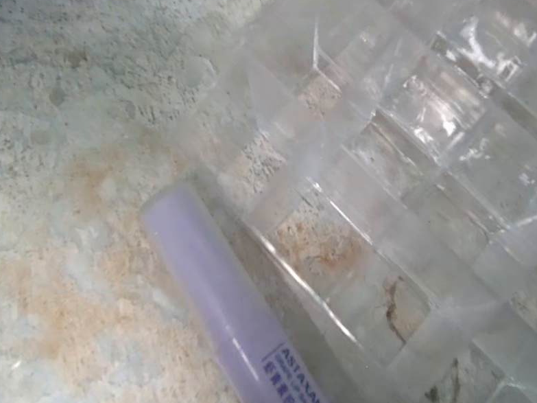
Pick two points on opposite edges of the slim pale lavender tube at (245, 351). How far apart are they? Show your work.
True span ≈ 1.8 cm
Opposite edges: (222, 366), (282, 329)
Span in the image = √((282 − 222)² + (366 − 329)²) = 70 px
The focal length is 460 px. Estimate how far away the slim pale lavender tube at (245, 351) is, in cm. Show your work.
Depth = focal length × true span ÷ span in the image = 460 × 1.8 ÷ 70 = 11.8 cm
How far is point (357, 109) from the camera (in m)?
0.134
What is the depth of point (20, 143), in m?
0.131
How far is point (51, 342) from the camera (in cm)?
12.0
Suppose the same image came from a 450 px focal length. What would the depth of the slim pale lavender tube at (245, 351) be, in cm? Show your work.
Depth = focal length × true span ÷ span in the image = 450 × 1.8 ÷ 70 = 11.6 cm
